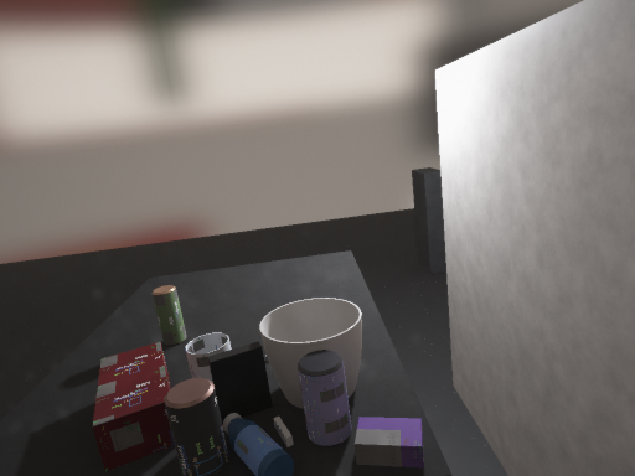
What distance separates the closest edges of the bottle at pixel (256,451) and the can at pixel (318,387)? 5.2cm
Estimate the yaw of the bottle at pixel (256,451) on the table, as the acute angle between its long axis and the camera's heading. 35°
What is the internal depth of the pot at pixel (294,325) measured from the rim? 13.1cm
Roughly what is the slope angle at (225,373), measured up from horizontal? 90°
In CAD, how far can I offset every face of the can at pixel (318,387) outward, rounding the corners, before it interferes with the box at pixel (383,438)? 1.4cm
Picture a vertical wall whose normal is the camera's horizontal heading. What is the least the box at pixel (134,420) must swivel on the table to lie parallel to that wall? 66°
